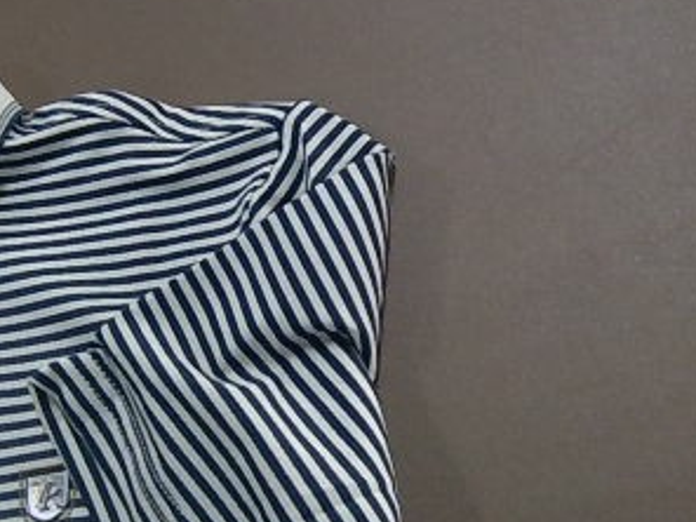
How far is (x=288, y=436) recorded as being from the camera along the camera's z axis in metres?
0.325

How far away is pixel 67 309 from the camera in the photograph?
1.261 feet

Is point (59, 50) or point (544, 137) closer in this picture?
point (544, 137)

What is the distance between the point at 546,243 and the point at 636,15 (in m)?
0.091

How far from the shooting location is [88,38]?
0.442m

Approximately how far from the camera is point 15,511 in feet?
1.179

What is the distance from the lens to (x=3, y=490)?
36.4 centimetres

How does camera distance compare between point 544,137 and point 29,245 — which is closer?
point 544,137

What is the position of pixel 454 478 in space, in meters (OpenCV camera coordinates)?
(0.033, 0.067, 0.332)

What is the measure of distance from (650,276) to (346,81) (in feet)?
0.438

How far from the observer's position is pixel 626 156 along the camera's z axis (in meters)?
0.362

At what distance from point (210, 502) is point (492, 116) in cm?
16.3

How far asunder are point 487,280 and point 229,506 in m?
0.110

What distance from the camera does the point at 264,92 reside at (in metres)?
0.411

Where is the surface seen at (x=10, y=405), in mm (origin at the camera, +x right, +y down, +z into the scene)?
(-119, 51, 379)

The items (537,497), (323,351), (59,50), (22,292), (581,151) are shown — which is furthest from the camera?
(59,50)

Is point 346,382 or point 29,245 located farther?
point 29,245

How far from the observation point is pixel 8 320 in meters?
0.393

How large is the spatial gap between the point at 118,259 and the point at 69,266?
0.018 meters

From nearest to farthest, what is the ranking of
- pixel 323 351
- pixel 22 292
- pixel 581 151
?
1. pixel 323 351
2. pixel 581 151
3. pixel 22 292

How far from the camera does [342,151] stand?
379 millimetres

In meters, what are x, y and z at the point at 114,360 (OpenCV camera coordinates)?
(-0.079, 0.034, 0.367)

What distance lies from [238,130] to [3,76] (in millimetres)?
115
